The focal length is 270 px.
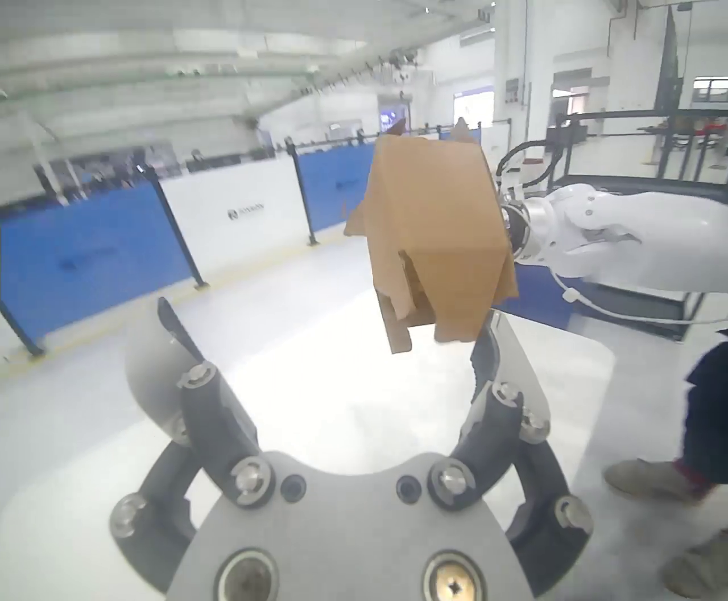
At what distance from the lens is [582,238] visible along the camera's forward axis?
11.86 inches

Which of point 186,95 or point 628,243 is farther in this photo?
point 186,95

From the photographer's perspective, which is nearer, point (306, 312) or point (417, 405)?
point (417, 405)

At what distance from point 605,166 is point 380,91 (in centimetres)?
445.4

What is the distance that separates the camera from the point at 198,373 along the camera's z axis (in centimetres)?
7.6

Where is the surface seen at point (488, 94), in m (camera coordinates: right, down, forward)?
(2.647, -4.038, 5.114)

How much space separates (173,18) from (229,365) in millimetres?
5059

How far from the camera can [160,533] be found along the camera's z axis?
2.30 inches

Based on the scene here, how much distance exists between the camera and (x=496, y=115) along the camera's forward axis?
498.3 centimetres

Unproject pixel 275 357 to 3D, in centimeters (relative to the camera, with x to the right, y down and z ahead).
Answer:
(-18.3, 13.4, 63.6)

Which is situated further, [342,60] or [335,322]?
[342,60]

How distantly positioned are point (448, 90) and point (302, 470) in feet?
24.20

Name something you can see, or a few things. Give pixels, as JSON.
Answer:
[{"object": "carton", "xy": [437, 238]}]

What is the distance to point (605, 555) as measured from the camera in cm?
69.1

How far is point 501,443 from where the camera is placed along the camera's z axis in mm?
67

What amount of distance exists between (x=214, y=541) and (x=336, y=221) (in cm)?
387.5

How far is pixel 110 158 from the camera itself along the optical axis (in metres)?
3.96

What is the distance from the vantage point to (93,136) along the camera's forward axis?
3922 millimetres
